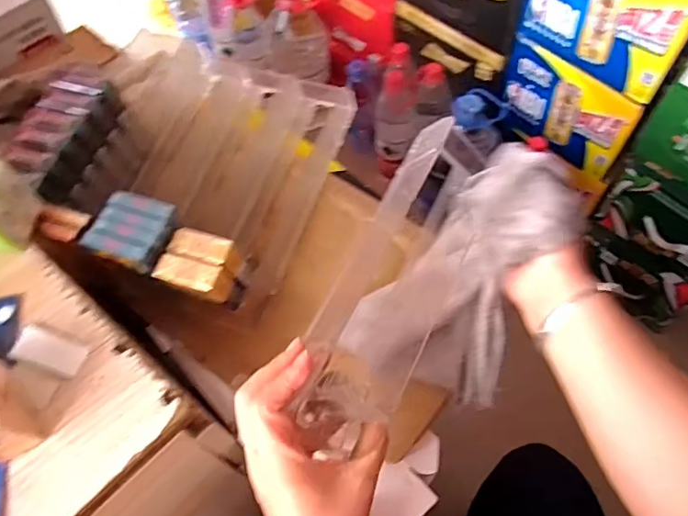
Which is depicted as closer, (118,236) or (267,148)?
(118,236)

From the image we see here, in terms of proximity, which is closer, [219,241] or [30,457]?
[30,457]

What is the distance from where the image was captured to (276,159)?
0.62 metres

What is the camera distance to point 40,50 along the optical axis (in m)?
0.84

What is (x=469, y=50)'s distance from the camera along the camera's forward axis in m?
1.14

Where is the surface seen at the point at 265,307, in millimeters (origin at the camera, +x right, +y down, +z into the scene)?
(-74, 49, 526)

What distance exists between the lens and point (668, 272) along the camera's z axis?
1036 millimetres

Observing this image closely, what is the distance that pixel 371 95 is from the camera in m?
1.35

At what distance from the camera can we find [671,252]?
1.00 meters

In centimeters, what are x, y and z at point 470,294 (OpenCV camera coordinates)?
(10.7, 3.1, 44.5)

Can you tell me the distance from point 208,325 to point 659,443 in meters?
0.39

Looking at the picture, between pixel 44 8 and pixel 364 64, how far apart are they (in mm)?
711

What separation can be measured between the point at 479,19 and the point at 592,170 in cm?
37.7

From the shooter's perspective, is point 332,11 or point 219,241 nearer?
point 219,241

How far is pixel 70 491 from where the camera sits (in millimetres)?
353

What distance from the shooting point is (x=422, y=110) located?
125.6 centimetres

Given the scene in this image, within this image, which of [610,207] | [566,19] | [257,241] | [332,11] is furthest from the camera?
[332,11]

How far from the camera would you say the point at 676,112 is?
886 millimetres

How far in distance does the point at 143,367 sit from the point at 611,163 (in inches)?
39.17

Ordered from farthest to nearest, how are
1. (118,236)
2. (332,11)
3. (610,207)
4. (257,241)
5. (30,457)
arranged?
(332,11), (610,207), (257,241), (118,236), (30,457)

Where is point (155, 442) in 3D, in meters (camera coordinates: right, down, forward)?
(-0.128, 0.128, 0.372)

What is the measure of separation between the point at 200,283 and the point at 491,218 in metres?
0.23

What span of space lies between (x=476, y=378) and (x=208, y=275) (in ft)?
0.81
